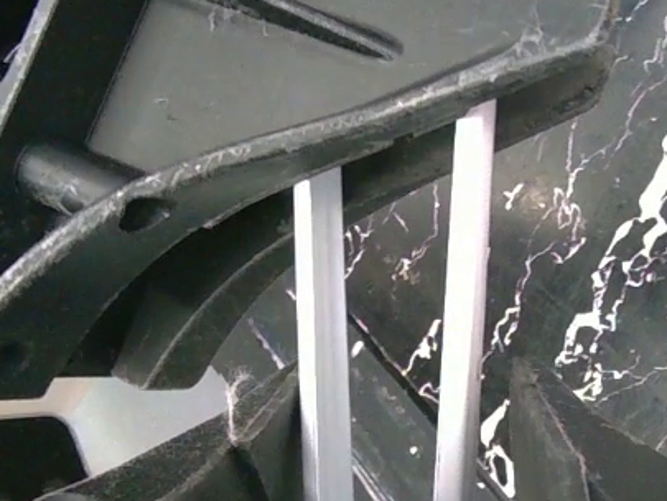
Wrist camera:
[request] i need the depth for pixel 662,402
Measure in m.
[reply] approx. 0.316 metres
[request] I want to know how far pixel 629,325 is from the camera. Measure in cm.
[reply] approx. 33.1 centimetres
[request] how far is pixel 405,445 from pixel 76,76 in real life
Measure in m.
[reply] approx. 0.359 metres
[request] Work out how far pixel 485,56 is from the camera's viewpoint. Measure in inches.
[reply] approx. 4.3 inches
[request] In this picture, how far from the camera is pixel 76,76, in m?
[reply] approx. 0.124 metres
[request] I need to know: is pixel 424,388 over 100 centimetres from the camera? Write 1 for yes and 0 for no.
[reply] 0
